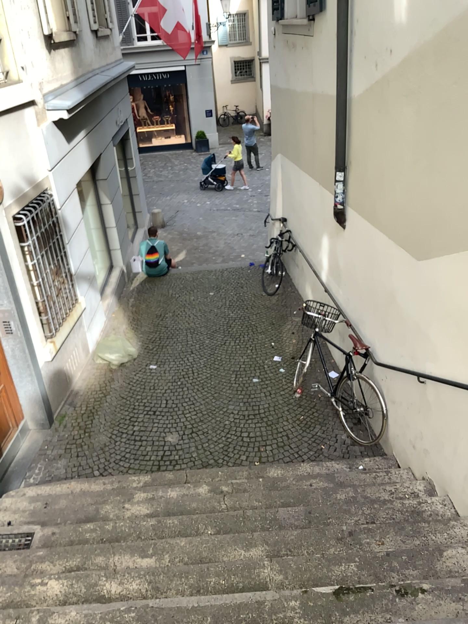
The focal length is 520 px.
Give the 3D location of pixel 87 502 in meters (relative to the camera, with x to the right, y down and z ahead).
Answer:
(-1.15, 1.55, 4.12)

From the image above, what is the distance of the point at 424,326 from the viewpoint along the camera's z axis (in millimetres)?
3742

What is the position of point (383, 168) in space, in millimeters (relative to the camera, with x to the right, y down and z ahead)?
(1186, -1085, 4133)

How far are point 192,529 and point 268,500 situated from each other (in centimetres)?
65

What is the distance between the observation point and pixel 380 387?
187 inches

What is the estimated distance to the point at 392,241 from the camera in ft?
13.5

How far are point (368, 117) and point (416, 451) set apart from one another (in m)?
2.72

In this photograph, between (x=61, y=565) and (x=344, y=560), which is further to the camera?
(x=61, y=565)

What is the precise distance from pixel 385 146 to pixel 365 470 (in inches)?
102

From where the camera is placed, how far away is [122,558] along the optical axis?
3.16 meters

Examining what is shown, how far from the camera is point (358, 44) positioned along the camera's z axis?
4.43 metres

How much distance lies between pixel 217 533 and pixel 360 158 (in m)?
3.31

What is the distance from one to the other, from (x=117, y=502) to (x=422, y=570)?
2327 mm

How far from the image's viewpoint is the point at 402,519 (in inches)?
131

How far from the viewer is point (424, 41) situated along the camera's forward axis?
10.4 ft

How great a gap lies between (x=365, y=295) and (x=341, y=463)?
153 centimetres

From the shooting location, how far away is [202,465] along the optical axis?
4.89 meters

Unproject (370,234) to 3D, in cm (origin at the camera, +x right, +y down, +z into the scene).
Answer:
(121, -63, 460)

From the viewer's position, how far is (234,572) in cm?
284
